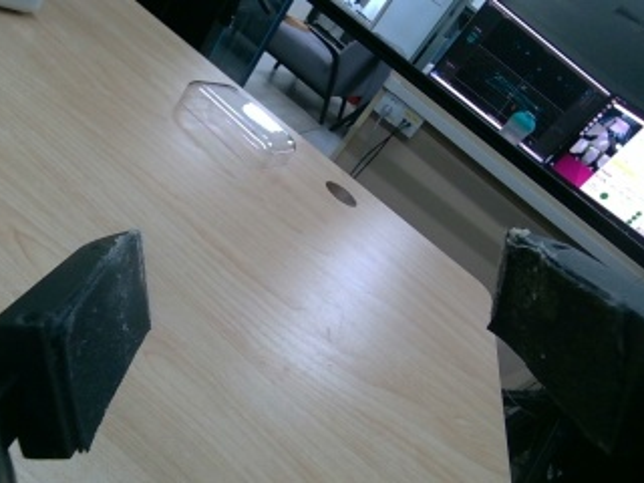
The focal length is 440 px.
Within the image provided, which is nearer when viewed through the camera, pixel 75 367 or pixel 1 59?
pixel 75 367

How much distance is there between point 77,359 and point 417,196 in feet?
4.629

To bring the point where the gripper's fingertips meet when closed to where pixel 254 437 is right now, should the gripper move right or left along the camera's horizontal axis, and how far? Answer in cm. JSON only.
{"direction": "left", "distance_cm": 3.6}

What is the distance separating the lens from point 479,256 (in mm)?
1419

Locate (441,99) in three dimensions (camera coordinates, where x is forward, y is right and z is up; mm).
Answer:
(1319, 354, 422)

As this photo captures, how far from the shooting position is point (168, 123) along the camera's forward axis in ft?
1.358

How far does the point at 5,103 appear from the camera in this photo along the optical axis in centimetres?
29.4

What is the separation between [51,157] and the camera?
0.279 metres

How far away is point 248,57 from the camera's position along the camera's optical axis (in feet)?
5.291

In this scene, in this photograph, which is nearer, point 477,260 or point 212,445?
point 212,445

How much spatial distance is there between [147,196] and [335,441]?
0.207 metres

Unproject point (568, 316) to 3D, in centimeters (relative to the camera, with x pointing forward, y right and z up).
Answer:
(8.0, 4.4, -1.3)

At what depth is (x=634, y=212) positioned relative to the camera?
4.581ft

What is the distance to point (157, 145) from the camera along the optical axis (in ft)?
1.223

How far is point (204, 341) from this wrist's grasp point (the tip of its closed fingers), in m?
0.152

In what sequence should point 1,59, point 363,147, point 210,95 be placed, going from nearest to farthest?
1. point 1,59
2. point 210,95
3. point 363,147

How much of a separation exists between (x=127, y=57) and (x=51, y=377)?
0.514 m

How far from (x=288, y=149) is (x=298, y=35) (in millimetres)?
2227

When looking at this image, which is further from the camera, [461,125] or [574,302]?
[461,125]

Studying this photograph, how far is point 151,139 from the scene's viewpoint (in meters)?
0.375

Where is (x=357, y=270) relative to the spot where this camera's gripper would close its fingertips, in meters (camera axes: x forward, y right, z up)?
(0.297, 0.030, -0.021)

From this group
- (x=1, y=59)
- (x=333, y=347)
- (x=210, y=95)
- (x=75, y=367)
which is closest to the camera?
(x=75, y=367)

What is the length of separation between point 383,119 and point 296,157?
91.1cm

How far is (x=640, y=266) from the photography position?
1.272 m

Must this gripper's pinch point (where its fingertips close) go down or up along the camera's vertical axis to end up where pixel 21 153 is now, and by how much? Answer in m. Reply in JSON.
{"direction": "up", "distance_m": 0.062}

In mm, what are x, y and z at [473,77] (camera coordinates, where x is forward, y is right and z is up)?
(1445, 491, 533)

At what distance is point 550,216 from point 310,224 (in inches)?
44.36
